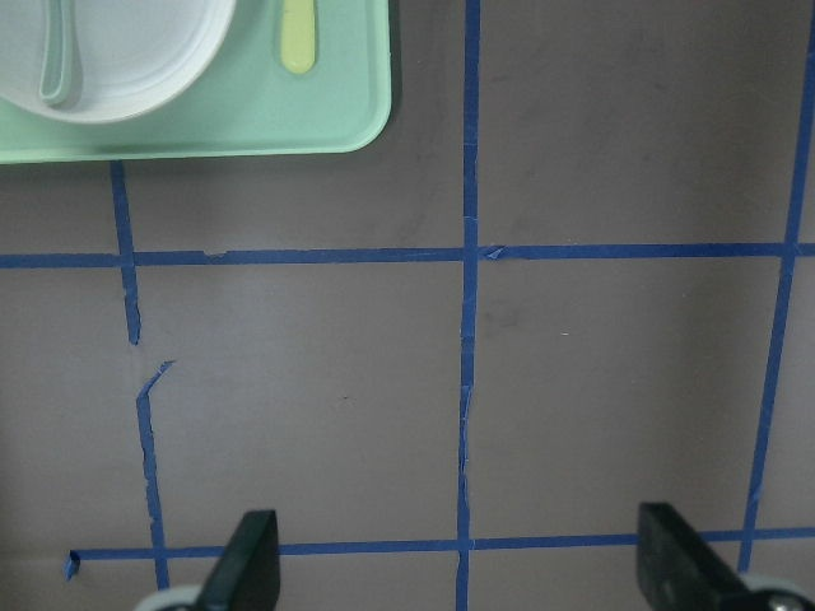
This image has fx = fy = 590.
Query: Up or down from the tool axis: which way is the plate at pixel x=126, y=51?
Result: up
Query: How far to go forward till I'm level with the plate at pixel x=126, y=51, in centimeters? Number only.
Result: 23.8
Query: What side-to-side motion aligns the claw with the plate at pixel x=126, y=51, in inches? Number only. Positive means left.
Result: 7.7
